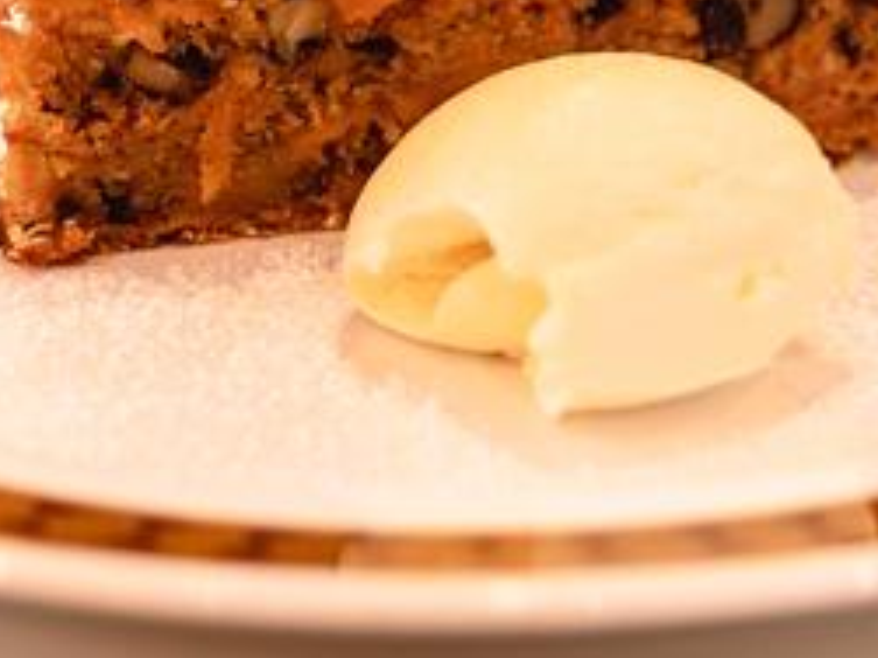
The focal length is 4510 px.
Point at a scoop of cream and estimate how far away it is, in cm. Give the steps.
Location: (606, 229)
Edges: (348, 229), (855, 229)
Size in pixels = 855 - 348 = 507 px
Physical size ≈ 5.6 cm
Depth = focal length × physical size / size in pixels = 4510 × 5.6 / 507 = 49.8 cm
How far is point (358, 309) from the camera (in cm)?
49.8
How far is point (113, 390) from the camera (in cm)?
47.8
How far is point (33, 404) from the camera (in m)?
0.473
